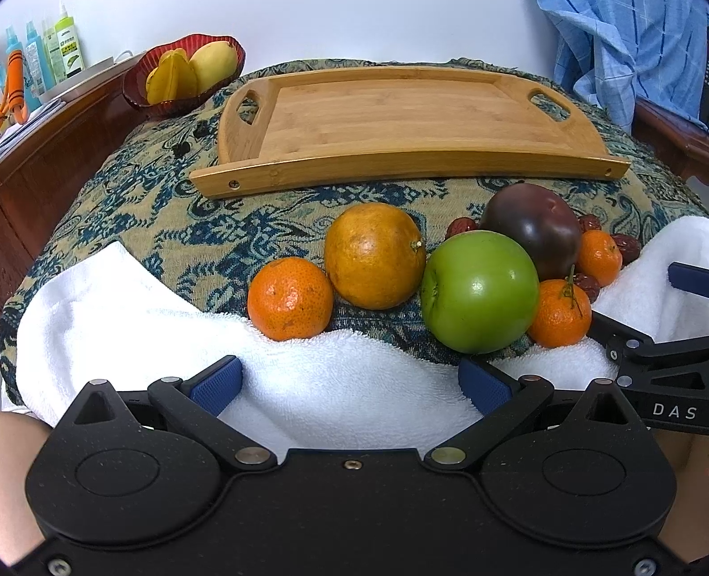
- Depth of the small mandarin near column 289, row 298 from the viewer in cm? Roughly is fine.
- The depth is 15 centimeters.
- Depth of the wooden tray near column 399, row 118 from the viewer in cm? Roughly is fine.
- The depth is 29 centimeters.
- Depth of the patterned cloth near column 131, row 211 from the viewer in cm? Roughly is fine.
- The depth is 24 centimeters.
- Depth of the spot at column 387, row 184 from the viewer in cm? Roughly is fine.
- The depth is 24 centimeters.
- Depth of the white towel near column 310, row 390 from the viewer in cm? Roughly is fine.
- The depth is 14 centimeters.
- Depth of the larger orange near column 374, row 256 from the viewer in cm? Roughly is fine.
- The depth is 15 centimeters.
- Give an estimate of the distance between the green apple near column 479, row 292 and the wooden tray near column 399, row 118. Use cm. Roughly is fine.
- I get 23 centimeters.
- Quick one: depth of the dark purple plum near column 537, row 225 in cm? Roughly is fine.
- Estimated at 16 centimeters.
